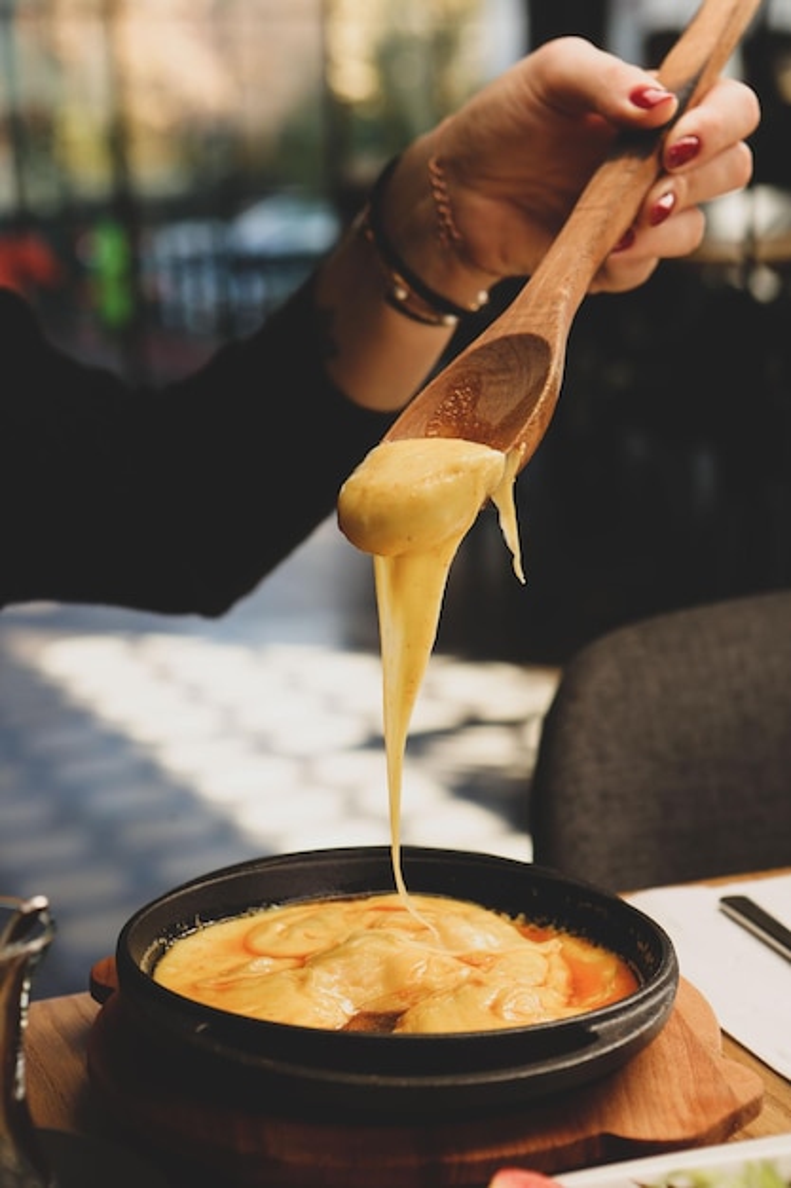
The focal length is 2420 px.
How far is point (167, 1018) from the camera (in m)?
0.781
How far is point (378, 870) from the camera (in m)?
0.903
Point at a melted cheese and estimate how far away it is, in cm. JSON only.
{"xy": [393, 966], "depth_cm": 82.9}
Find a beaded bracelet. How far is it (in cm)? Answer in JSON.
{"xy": [403, 276], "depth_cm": 114.2}
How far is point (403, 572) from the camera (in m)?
0.876
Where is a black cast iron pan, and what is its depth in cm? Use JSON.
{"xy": [397, 1056], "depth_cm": 75.9}
